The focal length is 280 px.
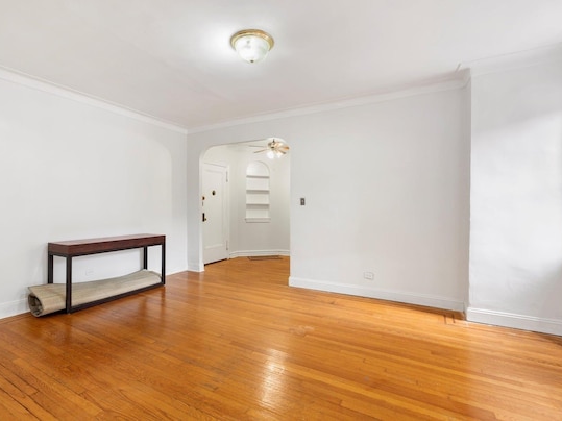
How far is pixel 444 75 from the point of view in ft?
10.5

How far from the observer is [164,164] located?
16.0 ft

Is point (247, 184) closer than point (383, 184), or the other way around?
point (383, 184)

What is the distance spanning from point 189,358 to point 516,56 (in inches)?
162

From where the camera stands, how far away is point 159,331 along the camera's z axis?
8.84ft

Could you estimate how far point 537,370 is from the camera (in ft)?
7.13

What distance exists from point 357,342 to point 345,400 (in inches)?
33.1

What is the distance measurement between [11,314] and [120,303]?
1069 millimetres

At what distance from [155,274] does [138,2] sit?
3.51 m

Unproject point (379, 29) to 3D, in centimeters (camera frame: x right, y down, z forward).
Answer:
(81, -150, 234)

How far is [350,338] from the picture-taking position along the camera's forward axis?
265 centimetres

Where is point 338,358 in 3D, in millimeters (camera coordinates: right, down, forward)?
(461, 1207, 2272)

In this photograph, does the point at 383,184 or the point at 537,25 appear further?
the point at 383,184

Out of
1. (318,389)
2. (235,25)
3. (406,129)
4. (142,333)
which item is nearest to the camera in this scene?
(318,389)

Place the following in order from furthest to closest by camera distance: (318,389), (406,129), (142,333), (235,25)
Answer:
(406,129), (142,333), (235,25), (318,389)

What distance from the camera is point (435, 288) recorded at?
137 inches

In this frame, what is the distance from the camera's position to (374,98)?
148 inches

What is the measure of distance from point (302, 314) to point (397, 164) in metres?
2.24

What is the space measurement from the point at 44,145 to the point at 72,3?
2049mm

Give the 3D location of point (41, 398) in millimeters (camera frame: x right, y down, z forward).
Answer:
(-1529, 1200, 1713)

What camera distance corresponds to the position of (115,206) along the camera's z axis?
161 inches

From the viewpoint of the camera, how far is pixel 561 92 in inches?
108

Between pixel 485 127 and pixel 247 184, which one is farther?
pixel 247 184
